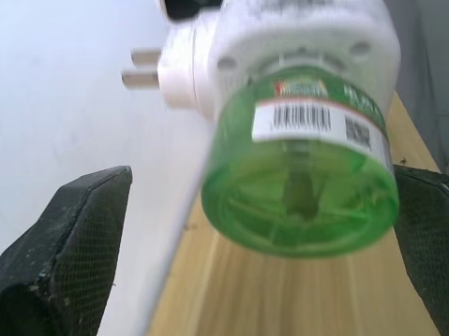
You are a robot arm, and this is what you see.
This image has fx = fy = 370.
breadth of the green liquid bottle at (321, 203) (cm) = 4.1
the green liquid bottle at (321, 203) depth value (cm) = 8.3
